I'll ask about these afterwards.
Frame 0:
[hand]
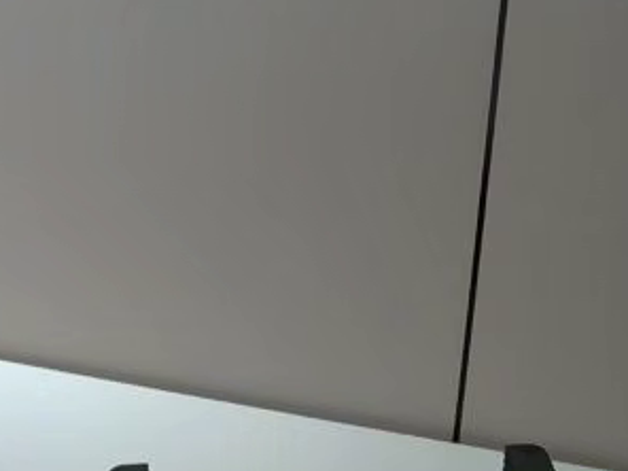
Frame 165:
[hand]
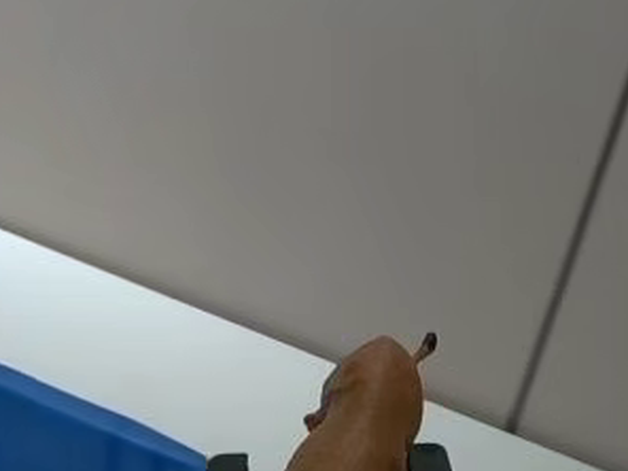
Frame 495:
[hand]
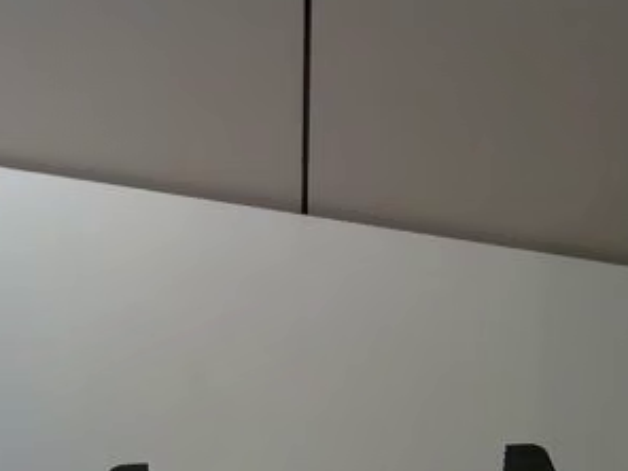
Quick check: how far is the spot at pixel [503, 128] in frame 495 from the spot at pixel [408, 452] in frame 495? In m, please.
About 0.207 metres apart.

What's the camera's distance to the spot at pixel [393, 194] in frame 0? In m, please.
Roughly 0.526 metres from the viewpoint.

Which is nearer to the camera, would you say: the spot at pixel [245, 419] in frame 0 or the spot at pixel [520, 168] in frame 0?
I'd say the spot at pixel [520, 168] in frame 0.

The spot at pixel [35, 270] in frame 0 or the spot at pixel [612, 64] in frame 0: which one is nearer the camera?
The nearer one is the spot at pixel [612, 64] in frame 0.

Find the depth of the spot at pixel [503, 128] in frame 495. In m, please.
About 0.498 metres from the camera.

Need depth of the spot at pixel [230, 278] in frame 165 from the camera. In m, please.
Depth: 0.631 metres.

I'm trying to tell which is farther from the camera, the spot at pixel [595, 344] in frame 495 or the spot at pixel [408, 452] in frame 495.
The spot at pixel [595, 344] in frame 495 sits farther back.

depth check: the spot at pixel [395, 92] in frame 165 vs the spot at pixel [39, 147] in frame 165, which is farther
It's the spot at pixel [39, 147] in frame 165.

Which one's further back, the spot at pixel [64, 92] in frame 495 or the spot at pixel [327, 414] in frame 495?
The spot at pixel [64, 92] in frame 495, it's more distant.

